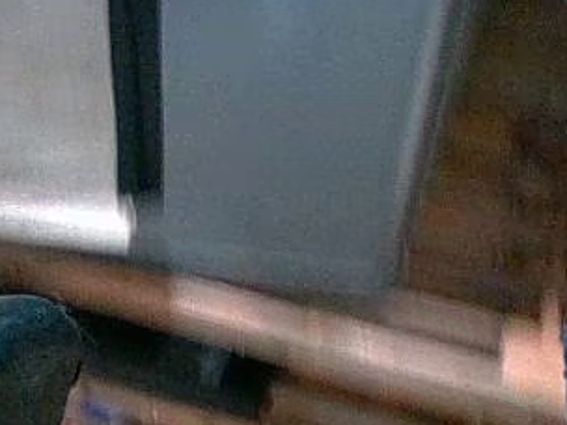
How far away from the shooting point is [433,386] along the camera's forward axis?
0.318 metres

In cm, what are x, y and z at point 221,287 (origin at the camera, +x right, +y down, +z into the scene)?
(-2.8, 3.4, 33.2)

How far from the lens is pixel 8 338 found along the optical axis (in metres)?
0.079

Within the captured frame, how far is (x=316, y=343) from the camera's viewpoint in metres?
0.322

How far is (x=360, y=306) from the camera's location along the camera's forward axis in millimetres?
328

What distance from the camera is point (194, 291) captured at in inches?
12.93

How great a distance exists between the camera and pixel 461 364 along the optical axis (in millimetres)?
315

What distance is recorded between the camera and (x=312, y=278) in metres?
0.323

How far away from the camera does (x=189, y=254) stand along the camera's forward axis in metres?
0.320

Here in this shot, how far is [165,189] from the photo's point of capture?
299 mm
